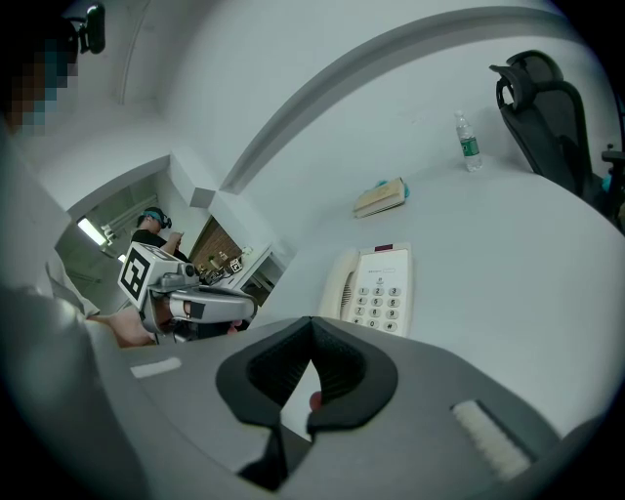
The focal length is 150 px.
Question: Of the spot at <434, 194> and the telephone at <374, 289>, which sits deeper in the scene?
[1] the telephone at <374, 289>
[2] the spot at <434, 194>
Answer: 2

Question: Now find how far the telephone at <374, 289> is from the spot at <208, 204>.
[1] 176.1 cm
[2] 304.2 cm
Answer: 1

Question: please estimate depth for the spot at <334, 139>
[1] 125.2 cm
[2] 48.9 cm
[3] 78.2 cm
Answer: 3

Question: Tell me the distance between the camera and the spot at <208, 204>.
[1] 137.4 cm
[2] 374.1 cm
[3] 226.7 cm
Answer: 1

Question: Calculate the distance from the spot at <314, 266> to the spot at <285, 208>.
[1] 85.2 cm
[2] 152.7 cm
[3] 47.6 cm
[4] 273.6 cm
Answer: 1

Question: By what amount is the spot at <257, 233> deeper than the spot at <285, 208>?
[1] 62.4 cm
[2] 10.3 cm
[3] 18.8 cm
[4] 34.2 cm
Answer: 3

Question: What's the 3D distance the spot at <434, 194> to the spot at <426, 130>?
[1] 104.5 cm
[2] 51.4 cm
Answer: 2

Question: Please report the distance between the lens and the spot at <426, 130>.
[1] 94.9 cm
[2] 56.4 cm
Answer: 2

